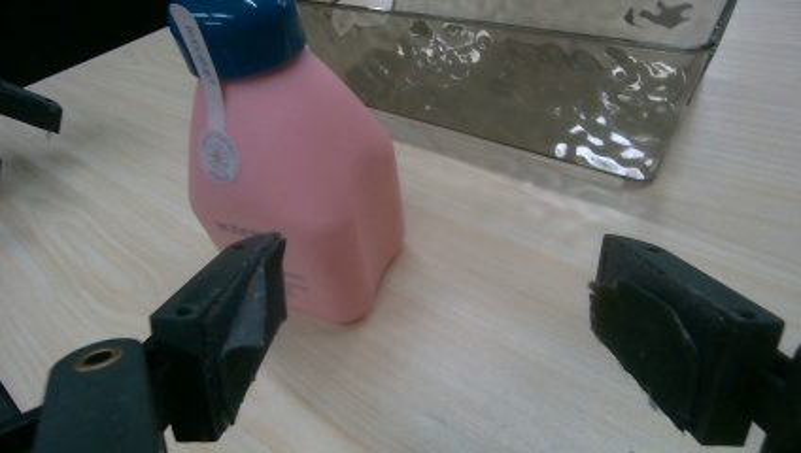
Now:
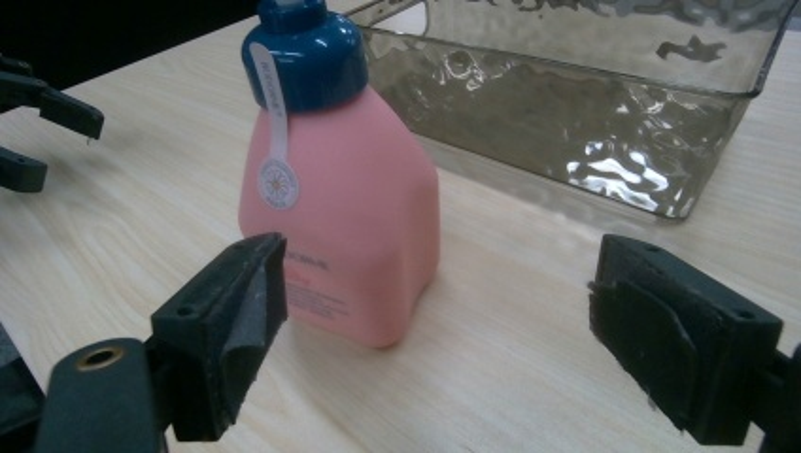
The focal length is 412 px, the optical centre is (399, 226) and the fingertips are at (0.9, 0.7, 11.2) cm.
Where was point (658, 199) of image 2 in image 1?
[624, 162]
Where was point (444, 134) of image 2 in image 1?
[413, 111]
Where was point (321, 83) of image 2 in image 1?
[253, 46]
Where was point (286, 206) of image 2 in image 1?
[229, 179]
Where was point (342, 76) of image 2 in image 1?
[276, 38]
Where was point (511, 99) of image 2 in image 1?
[474, 69]
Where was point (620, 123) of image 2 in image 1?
[584, 87]
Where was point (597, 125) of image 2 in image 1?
[561, 90]
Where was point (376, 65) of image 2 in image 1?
[340, 43]
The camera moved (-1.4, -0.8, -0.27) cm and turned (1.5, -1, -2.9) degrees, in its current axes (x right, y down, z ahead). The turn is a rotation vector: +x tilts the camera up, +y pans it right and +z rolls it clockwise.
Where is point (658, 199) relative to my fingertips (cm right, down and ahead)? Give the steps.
Match in image 1: (624, 162)
Lens distortion: small
Corrected for the turn = (624, 162) rotated by (-1.5, 1, 2.9) degrees = (635, 184)
Disparity in x = 635 - 658 = -23 px
Pixels from centre = 635 - 399 = 236 px
Depth = (focal length × move right - pixels from centre × move ahead) / disparity = (412 × (-1.4) - 236 × (-0.27)) / (-23) = (-576.8 - (-63.72)) / (-23) = -513.08 / (-23) = 22.3 cm
Right of the camera = (x - centre x) × depth / focal length = (658 - 399) × 22.3 / 412 = 14.0 cm
Down from the camera = (y - centre y) × depth / focal length = (199 - 226) × 22.3 / 412 = -1.5 cm
From the fingertips = (right, down, depth) - fingertips = (14.0, -1.5, 22.3) - (0.9, 0.7, 11.2) = (13.1, -2.2, 11.1) cm
Would the fingertips close on that exact spot? no
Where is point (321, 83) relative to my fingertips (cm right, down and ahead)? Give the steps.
Match in image 1: (253, 46)
Lens distortion: small
Corrected for the turn = (253, 46) rotated by (-1.5, 1, 2.9) degrees = (271, 53)
Disparity in x = 271 - 321 = -50 px
Pixels from centre = 271 - 399 = -128 px
Depth = (focal length × move right - pixels from centre × move ahead) / disparity = (412 × (-1.4) - (-128) × (-0.27)) / (-50) = (-576.8 - 34.56) / (-50) = -611.36 / (-50) = 12.2 cm
Right of the camera = (x - centre x) × depth / focal length = (321 - 399) × 12.2 / 412 = -2.3 cm
Down from the camera = (y - centre y) × depth / focal length = (83 - 226) × 12.2 / 412 = -4.2 cm
From the fingertips = (right, down, depth) - fingertips = (-2.3, -4.2, 12.2) - (0.9, 0.7, 11.2) = (-3.2, -4.9, 1.0) cm
Would the fingertips close on that exact spot? no
